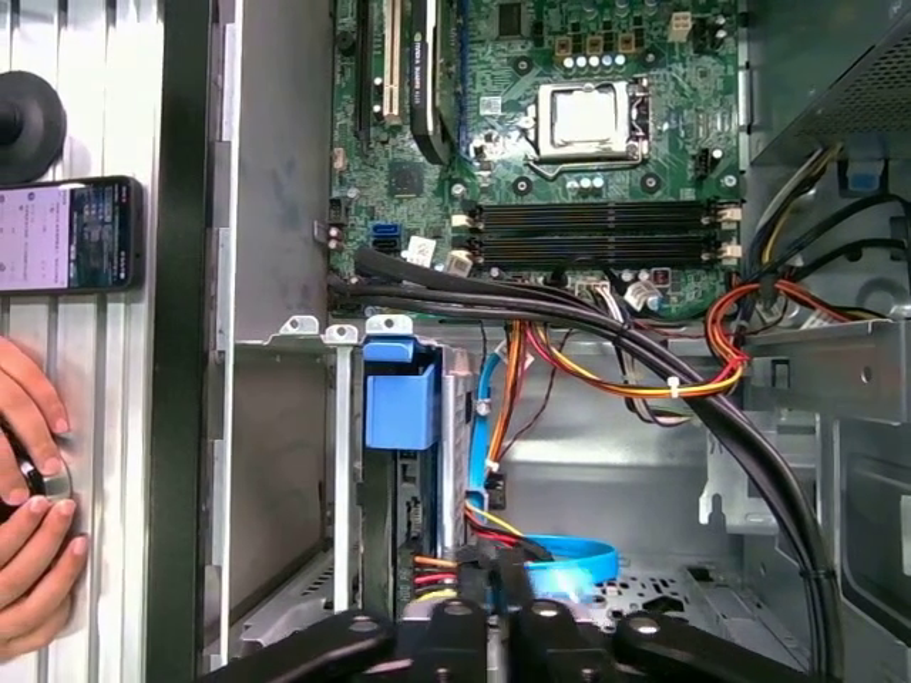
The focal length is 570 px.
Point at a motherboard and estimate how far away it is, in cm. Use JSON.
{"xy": [538, 141], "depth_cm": 33.8}
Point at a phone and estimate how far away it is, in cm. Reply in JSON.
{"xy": [71, 234], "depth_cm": 38.9}
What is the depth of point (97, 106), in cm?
40.4
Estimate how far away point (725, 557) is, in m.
0.332
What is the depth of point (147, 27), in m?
0.400
